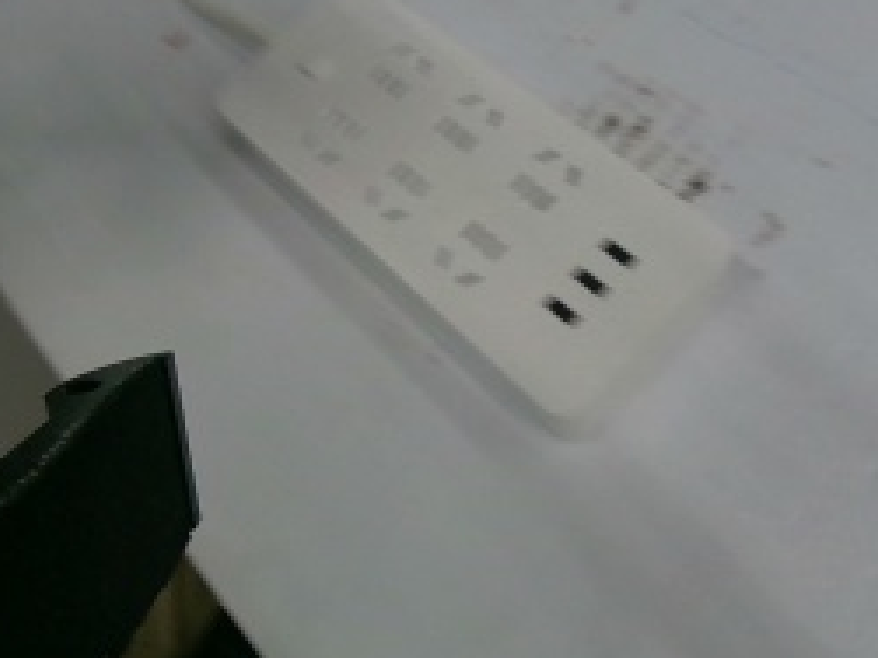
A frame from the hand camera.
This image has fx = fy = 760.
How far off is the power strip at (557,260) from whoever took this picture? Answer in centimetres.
around 26.5cm
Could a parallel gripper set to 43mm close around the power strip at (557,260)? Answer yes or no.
no
